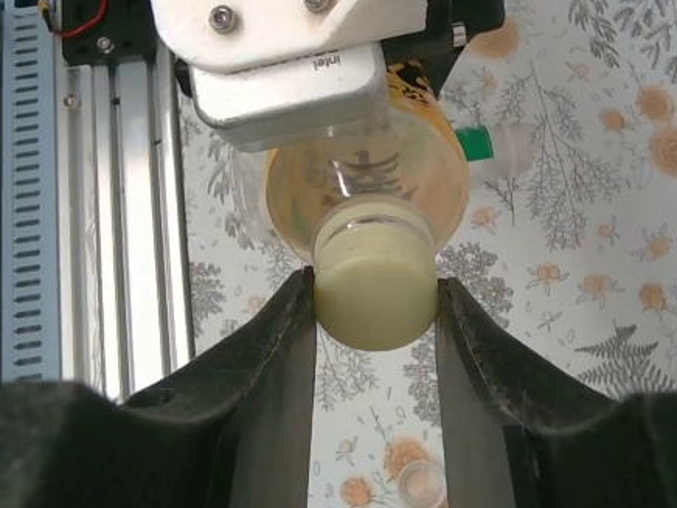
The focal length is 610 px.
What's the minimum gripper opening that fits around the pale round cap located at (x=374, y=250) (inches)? about 1.1 in
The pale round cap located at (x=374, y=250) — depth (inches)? about 5.4 in
